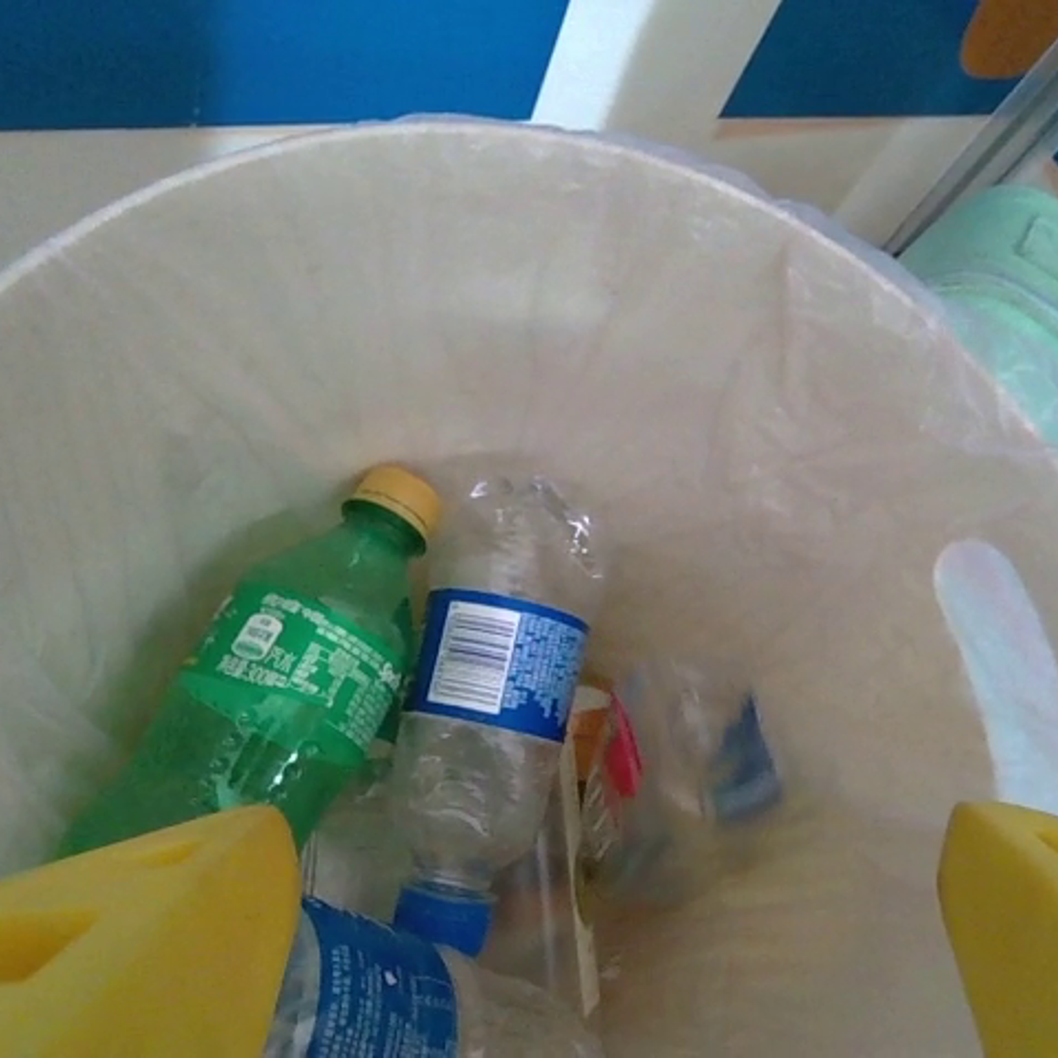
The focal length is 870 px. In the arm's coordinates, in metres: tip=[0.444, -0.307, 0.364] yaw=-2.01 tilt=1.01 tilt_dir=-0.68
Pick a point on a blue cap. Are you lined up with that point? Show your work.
Blue cap: at (441, 915)
Going straight down, the gripper lands at: (404, 945)
Error right in the picture: about 0.018 m
Error up in the picture: about 0.012 m
Picture right, in the arm's axes = (cos(yaw), sin(yaw)) = (cos(-2.01), sin(-2.01)) = (-0.425, -0.905)
Picture up, in the arm's axes = (-sin(yaw), cos(yaw)) = (0.905, -0.425)
Move = error right * picture right + error up * picture up = 0.018 * (-0.425, -0.905) + 0.012 * (0.905, -0.425) = (0.003, -0.021) m
Goal = tip + move = (0.444, -0.307) + (0.003, -0.021) = (0.447, -0.328) m
Distance to move = sqrt(0.003^2 + (-0.021)^2) = 0.021 m
Lined up (within 0.02 m)? 0.021 >= 0.02, so no
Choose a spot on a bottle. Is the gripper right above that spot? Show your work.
Bottle: at (281, 699)
Going straight down, the gripper lands at: (404, 945)
Error right in the picture: about -0.039 m
Error up in the picture: about 0.062 m
Picture right, in the arm's axes = (cos(yaw), sin(yaw)) = (cos(-2.01), sin(-2.01)) = (-0.425, -0.905)
Picture up, in the arm's axes = (-sin(yaw), cos(yaw)) = (0.905, -0.425)
Move = error right * picture right + error up * picture up = -0.039 * (-0.425, -0.905) + 0.062 * (0.905, -0.425) = (0.073, 0.009) m
Goal = tip + move = (0.444, -0.307) + (0.073, 0.009) = (0.517, -0.298) m
Distance to move = sqrt(0.073^2 + 0.009^2) = 0.074 m
Lined up (within 0.02 m)? 0.074 >= 0.02, so no
